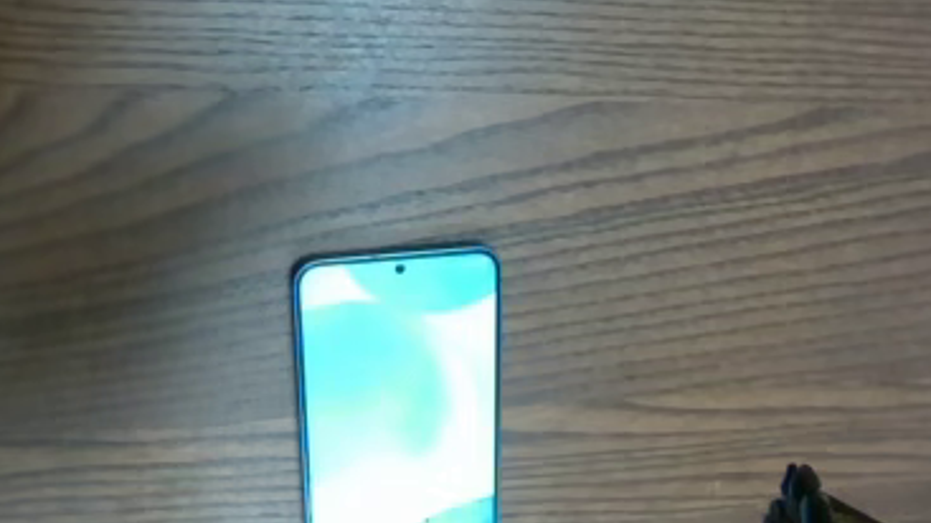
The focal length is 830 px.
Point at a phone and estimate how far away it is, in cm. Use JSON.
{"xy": [394, 313], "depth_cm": 29.4}
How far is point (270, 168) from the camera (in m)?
0.282
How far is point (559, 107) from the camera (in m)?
0.300
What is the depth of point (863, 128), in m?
0.330
